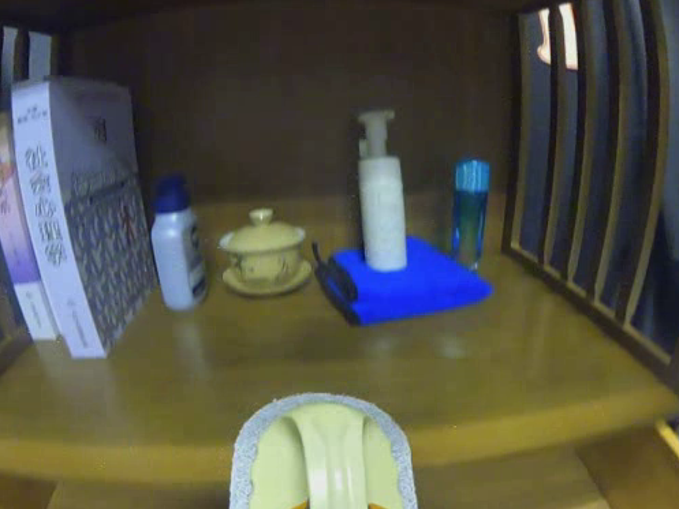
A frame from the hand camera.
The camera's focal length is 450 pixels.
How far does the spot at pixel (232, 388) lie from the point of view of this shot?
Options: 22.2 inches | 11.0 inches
11.0 inches
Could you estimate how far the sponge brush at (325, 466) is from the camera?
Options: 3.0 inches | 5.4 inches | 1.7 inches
5.4 inches
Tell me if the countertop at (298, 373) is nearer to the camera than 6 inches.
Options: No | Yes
No
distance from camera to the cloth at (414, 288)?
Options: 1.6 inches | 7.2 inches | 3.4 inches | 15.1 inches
15.1 inches
